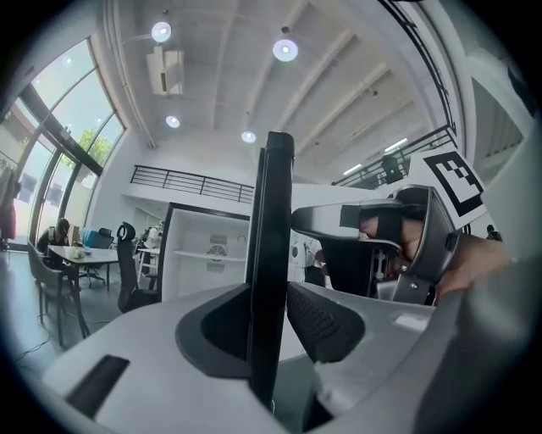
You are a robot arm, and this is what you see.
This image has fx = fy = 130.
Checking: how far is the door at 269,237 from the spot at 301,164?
6.86 m

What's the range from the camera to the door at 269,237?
0.11 m

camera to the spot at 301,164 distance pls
6.19 m

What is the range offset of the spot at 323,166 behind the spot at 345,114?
2.87 m

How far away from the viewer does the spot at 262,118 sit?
4.41 m

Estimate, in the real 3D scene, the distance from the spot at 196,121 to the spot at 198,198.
3.34 m

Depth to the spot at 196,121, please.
4.16 m

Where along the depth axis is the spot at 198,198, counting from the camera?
4.43 m

